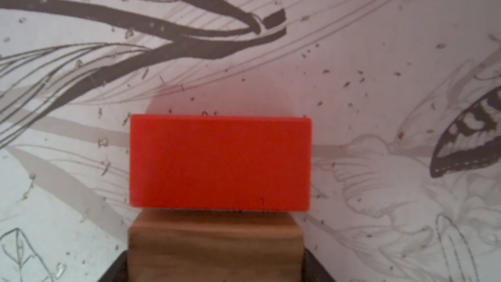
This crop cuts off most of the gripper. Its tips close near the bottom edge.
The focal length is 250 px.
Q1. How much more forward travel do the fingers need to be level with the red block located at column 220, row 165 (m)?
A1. About 0.006 m

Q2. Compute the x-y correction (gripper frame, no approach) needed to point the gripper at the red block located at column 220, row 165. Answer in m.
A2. Right by 0.001 m; up by 0.039 m

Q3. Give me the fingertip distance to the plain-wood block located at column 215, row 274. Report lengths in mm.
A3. About 14 mm

